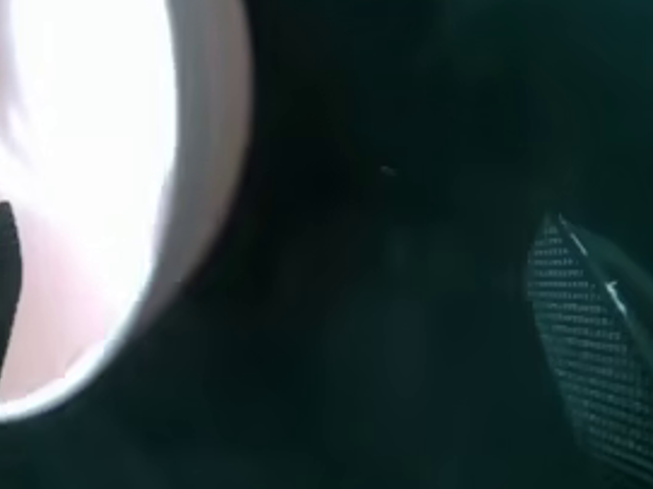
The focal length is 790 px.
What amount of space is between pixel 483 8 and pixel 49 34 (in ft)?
0.393

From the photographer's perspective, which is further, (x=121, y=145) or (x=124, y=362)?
(x=124, y=362)

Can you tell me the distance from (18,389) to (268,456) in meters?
0.081

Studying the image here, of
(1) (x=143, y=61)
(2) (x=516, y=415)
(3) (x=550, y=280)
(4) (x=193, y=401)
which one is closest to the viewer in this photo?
(3) (x=550, y=280)

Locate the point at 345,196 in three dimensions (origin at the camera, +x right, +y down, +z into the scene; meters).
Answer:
(0.004, -0.012, 0.194)

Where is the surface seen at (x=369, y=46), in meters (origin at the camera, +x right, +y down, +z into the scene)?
(0.009, -0.045, 0.184)

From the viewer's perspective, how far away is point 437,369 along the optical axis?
19.4 centimetres

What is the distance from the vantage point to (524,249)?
179 millimetres

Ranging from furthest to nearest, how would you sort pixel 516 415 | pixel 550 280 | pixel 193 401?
1. pixel 193 401
2. pixel 516 415
3. pixel 550 280

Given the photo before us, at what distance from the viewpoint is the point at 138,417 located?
240mm

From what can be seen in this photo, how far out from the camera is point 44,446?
0.862 ft

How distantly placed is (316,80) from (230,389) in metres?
0.090

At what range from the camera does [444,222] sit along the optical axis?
0.185m

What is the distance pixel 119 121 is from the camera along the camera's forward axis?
0.215 metres

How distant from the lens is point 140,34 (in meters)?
0.207

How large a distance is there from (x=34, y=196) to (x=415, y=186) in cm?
11.2

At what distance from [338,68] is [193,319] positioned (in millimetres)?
82

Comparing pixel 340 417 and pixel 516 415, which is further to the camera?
pixel 340 417

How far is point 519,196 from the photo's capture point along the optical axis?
17.7 cm

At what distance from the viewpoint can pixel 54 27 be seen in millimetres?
216

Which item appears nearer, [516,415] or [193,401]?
[516,415]

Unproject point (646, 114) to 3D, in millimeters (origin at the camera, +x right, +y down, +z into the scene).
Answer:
(61, -25, 164)
